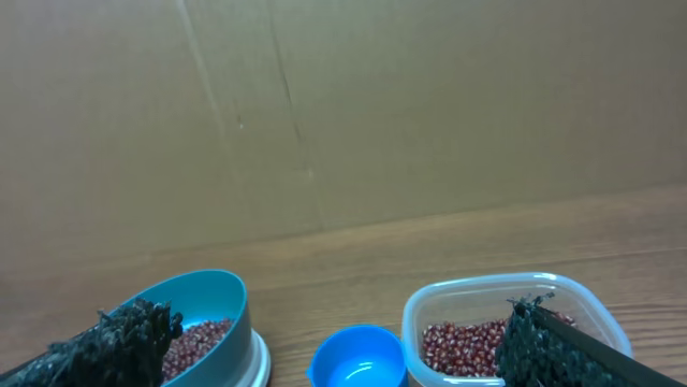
In the wrist camera image, what side-to-side and up-down translation aligns the tool tip with the blue bowl at (359, 356), in millimeters? Return JSON. Count left and up as positive.
Answer: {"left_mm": -17, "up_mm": -225}
How far is the blue bowl at (359, 356) beyond where the jaws currently end, along the gripper axis, in millimeters? Return JSON.
Answer: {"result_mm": 179}
